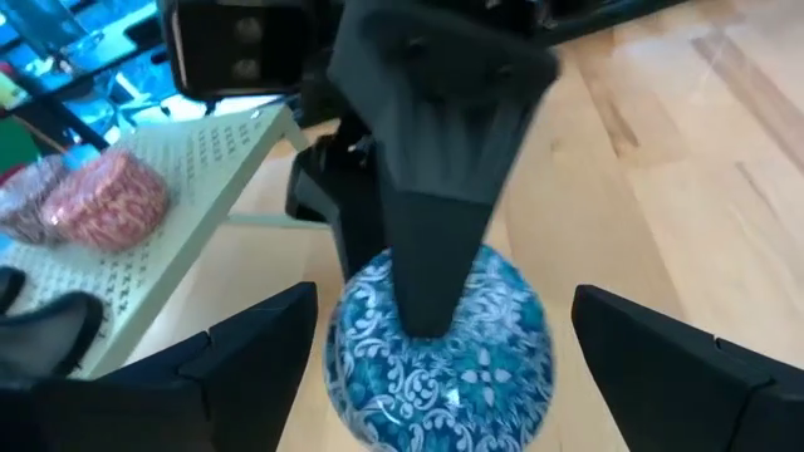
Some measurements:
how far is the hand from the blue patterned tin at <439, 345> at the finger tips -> My estimate: 13 millimeters.
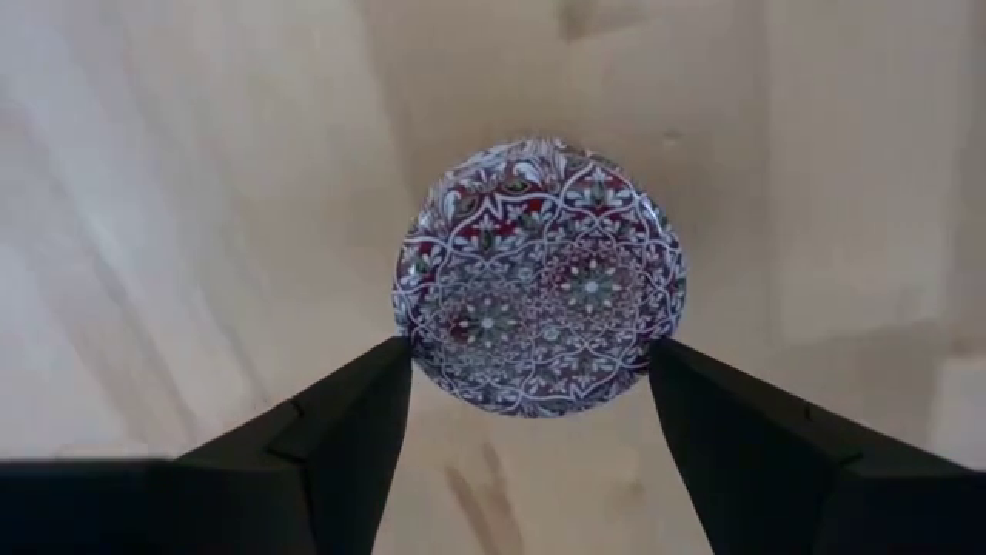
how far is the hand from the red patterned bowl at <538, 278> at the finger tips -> My estimate: 20 millimeters.
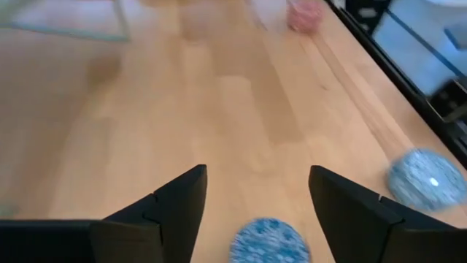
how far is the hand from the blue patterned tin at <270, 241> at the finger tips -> My estimate: 108 millimeters.
